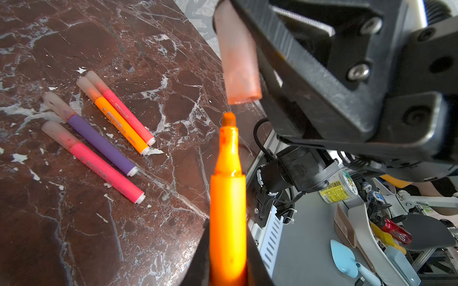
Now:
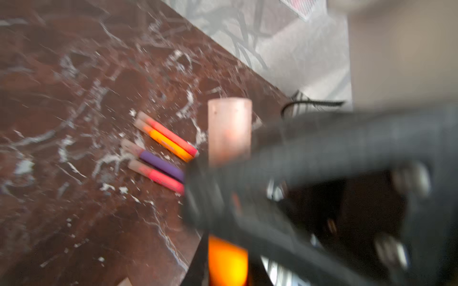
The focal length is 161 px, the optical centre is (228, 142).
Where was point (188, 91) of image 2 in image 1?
[164, 75]
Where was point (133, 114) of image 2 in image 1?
[81, 71]
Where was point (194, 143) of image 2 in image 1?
[153, 130]
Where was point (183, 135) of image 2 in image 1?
[142, 117]
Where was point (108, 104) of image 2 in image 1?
[48, 49]
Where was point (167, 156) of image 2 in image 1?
[110, 134]
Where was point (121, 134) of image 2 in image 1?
[51, 87]
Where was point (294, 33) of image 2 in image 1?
hidden
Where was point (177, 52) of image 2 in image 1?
[163, 35]
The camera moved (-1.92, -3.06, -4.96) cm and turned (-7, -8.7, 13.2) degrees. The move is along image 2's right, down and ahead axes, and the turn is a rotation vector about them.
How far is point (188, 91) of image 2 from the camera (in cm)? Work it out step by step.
Match in image 1: (164, 75)
Lens distortion: small, but non-square pixels can throw off triangulation
Depth ≈ 40.3 cm
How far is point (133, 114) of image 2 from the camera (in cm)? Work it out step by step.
Match in image 1: (81, 71)
Lens distortion: small, but non-square pixels can throw off triangulation
Depth ≈ 31.7 cm
